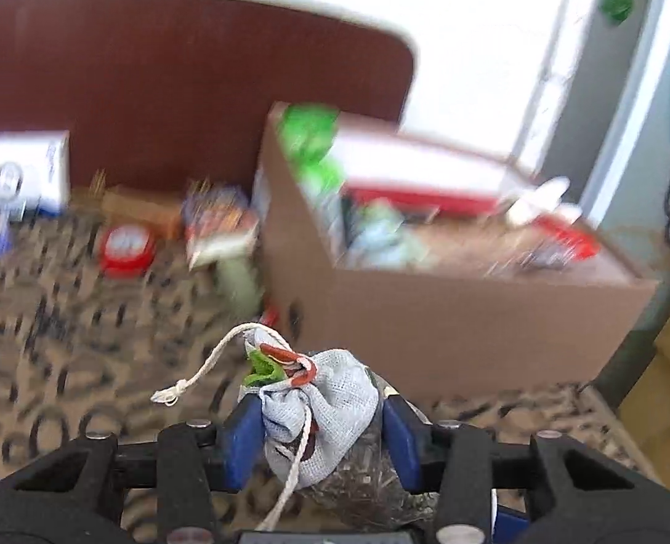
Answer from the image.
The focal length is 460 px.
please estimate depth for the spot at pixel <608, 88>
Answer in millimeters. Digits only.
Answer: 1593
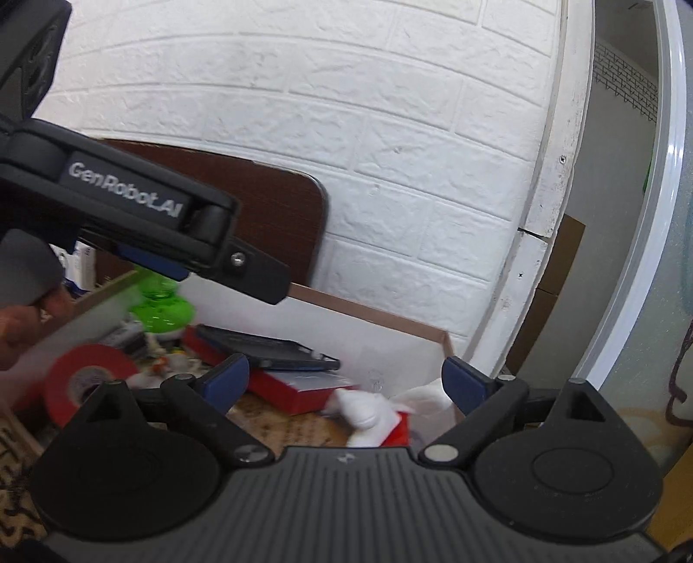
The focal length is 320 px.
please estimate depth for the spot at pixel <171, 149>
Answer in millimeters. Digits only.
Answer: 322
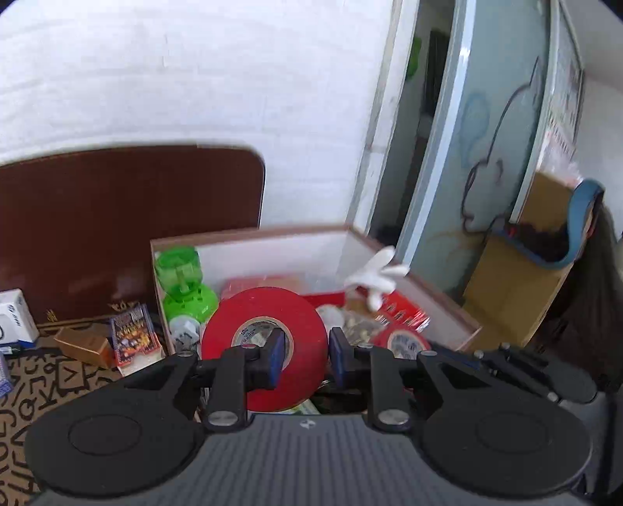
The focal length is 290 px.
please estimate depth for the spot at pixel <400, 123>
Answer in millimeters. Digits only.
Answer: 1661
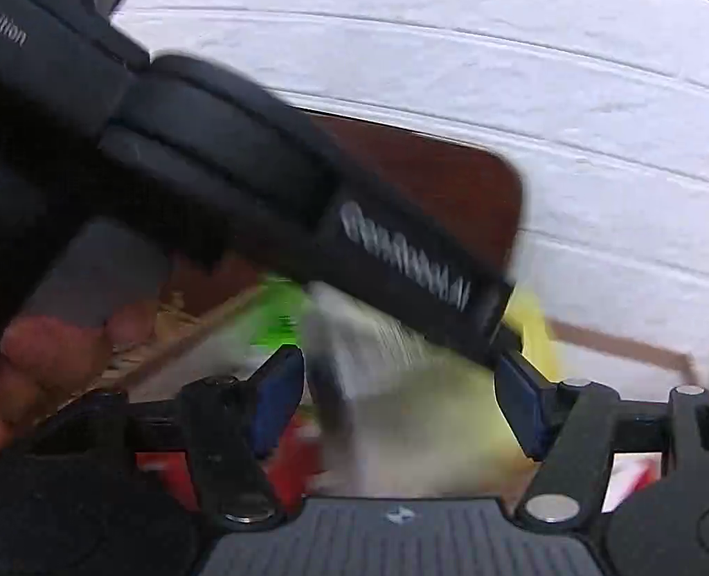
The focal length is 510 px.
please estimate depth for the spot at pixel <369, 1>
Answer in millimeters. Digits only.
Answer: 403
